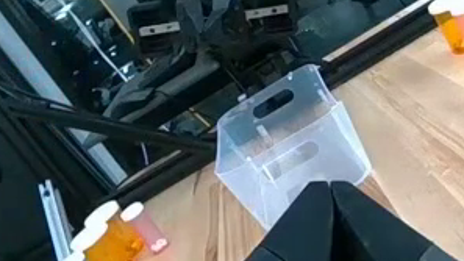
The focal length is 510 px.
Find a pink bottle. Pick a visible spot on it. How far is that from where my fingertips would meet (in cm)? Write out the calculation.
Where the fingertips would meet: pixel (335, 199), depth ≈ 10.9 cm
Pink bottle: pixel (136, 218), depth ≈ 57.9 cm
Forward = object depth − fingertip depth = 57.9 − 10.9 = 47.0 cm
Right of the fingertips ≈ -18.2 cm
Down from the fingertips ≈ 10.2 cm
Total distance = √(forward² + right² + down²) = √(47.0² + (-18.2)² + 10.2²) = 51.4 cm
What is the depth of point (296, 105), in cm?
64.5
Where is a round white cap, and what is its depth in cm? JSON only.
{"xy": [441, 5], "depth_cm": 61.2}
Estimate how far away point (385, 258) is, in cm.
7.0
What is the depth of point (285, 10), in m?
0.59
